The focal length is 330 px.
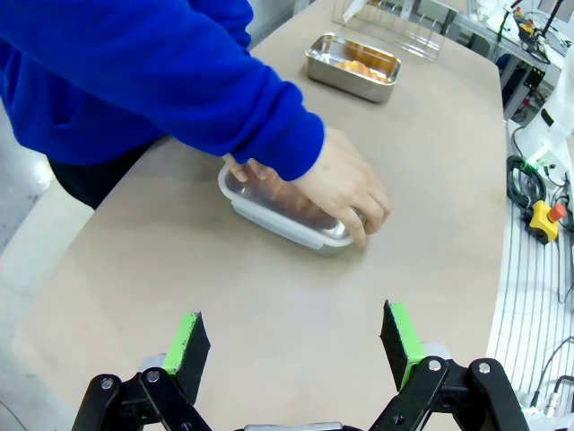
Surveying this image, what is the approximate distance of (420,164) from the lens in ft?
1.732

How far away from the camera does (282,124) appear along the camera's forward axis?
30.2cm

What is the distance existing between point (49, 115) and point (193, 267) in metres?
0.281

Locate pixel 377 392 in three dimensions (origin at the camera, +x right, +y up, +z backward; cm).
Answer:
(10.7, -20.6, -34.3)

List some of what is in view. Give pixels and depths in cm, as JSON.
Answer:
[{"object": "container", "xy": [352, 75], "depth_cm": 55.5}]

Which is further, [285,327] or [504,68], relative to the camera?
[504,68]

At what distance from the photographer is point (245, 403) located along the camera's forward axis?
325mm

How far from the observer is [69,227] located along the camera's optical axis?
135.5cm

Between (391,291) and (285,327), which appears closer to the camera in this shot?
(285,327)

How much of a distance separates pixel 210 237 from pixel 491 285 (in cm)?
42.5

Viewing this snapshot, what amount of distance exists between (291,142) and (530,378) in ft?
2.174

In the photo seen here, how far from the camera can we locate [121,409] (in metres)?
0.084

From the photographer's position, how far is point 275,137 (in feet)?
1.013

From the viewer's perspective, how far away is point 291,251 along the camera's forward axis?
425 mm

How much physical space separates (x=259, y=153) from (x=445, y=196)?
346 millimetres

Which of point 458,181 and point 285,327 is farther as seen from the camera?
point 458,181

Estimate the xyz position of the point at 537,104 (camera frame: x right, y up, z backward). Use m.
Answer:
(2.041, 0.945, -1.974)

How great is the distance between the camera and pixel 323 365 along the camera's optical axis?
0.355 meters
